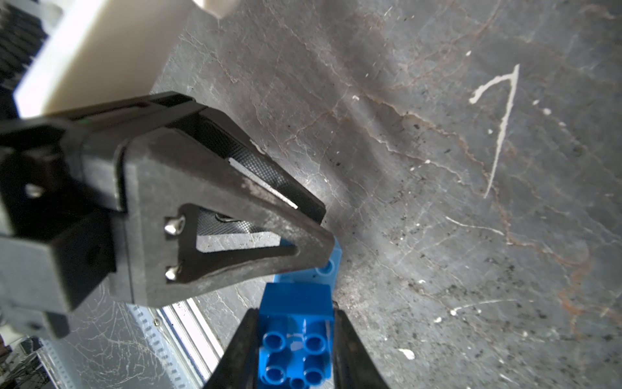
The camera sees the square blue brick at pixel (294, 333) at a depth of 93 mm.
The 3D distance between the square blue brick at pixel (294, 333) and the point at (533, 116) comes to 165 mm.
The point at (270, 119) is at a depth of 177 mm.
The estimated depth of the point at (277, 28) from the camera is 160 mm.
